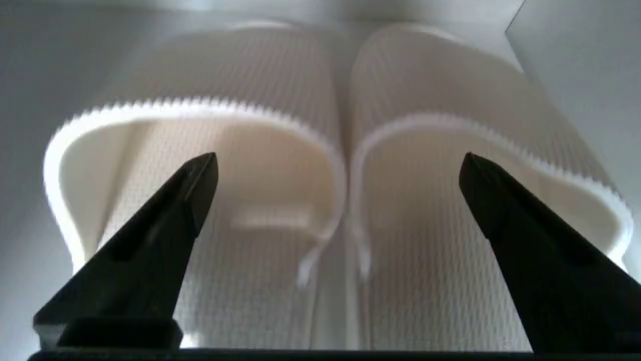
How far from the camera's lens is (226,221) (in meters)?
0.16

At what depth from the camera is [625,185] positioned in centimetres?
17.5

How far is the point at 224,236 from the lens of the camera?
0.500 feet

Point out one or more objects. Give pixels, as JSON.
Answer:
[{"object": "white slippers", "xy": [401, 221]}]
